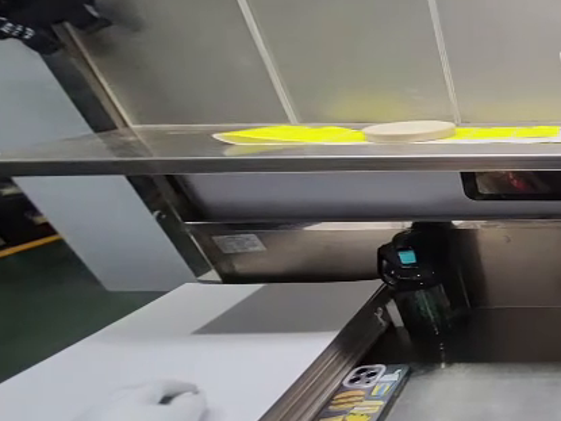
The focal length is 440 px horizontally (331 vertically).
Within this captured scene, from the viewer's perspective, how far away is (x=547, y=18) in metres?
0.498

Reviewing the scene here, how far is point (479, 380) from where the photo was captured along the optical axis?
604 millimetres

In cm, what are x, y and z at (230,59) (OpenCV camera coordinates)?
(-5.4, -25.3, 77.1)

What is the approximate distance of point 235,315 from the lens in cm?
381.2

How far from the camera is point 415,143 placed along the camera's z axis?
55.6cm

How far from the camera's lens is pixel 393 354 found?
82.8 cm

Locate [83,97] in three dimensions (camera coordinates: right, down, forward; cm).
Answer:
(-21.1, -19.0, 90.7)

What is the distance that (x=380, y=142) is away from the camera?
0.577 m

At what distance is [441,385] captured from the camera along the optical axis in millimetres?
629

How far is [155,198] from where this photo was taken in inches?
38.83

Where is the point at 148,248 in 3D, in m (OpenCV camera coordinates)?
(-0.190, 0.087, 1.073)

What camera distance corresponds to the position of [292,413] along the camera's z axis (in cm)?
61.9
